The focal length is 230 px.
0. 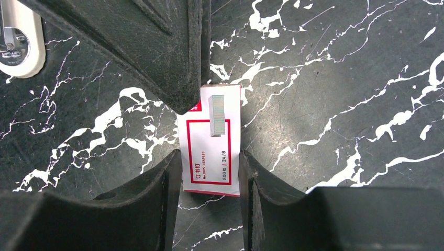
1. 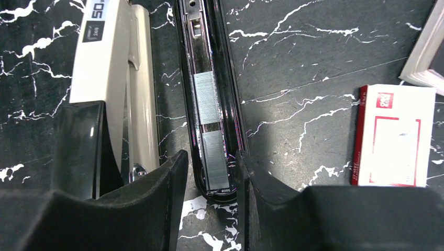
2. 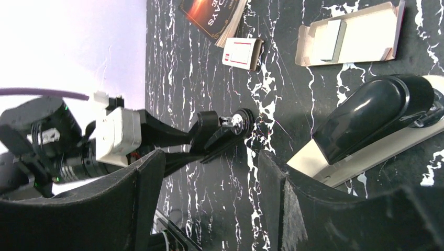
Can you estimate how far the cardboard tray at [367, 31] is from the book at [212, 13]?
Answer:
25.3cm
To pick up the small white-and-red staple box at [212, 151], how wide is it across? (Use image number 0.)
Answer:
3.8cm
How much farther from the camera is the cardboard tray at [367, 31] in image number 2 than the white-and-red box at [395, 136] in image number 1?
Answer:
3.5cm
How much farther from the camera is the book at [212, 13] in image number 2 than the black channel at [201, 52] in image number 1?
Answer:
22.3cm
